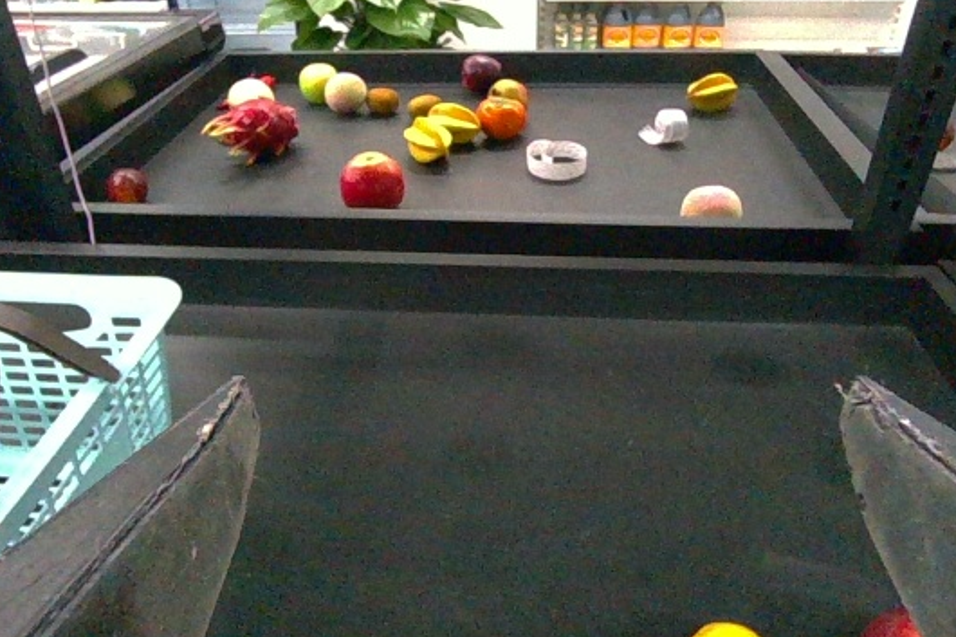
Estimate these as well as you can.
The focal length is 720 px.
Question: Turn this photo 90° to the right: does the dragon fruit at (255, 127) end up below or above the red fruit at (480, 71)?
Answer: Above

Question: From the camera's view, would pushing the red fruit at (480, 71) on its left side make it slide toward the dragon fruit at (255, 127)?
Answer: No

